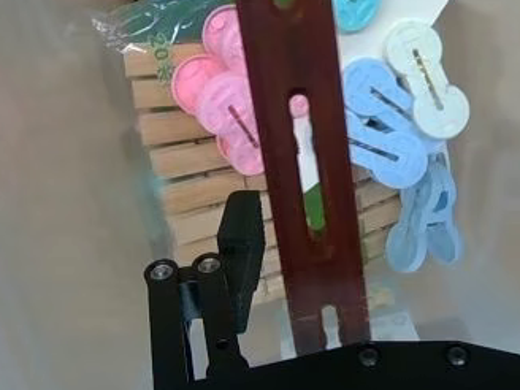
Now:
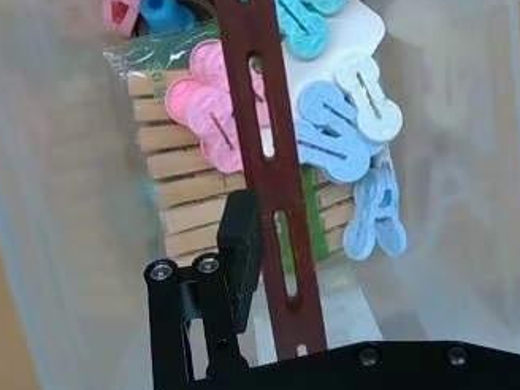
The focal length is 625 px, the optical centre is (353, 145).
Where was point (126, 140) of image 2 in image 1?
[122, 125]
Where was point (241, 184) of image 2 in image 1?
[264, 189]
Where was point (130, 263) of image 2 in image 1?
[131, 267]
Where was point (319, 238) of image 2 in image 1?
[359, 244]
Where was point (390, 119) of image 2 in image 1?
[454, 111]
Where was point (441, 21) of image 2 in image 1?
out of view
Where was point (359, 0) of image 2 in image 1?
out of view
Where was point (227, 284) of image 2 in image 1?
on the gripper
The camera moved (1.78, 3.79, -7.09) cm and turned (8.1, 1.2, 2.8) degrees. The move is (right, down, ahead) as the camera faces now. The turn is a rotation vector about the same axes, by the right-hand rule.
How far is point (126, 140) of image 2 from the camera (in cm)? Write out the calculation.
Same point in image 1: (122, 125)
Lens distortion: small
Corrected for the turn = (122, 125) rotated by (-8.1, -1.2, -2.8) degrees = (107, 226)
Disparity in y = 226 - 140 = 86 px
Pixels from centre = 226 - 145 = 81 px
Depth = (focal length · move down - pixels from centre · move ahead) / disparity = (625 · 3.79 - 81 · (-7.09)) / 86 = (2368.75 - (-574.29)) / 86 = 2943.04 / 86 = 34.2 cm
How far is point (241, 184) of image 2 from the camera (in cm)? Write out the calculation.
Same point in image 1: (264, 189)
Lens distortion: small
Corrected for the turn = (264, 189) rotated by (-8.1, -1.2, -2.8) degrees = (253, 284)
Disparity in y = 284 - 184 = 100 px
Pixels from centre = 284 - 145 = 139 px
Depth = (focal length · move down - pixels from centre · move ahead) / disparity = (625 · 3.79 - 139 · (-7.09)) / 100 = (2368.75 - (-985.51)) / 100 = 3354.26 / 100 = 33.5 cm
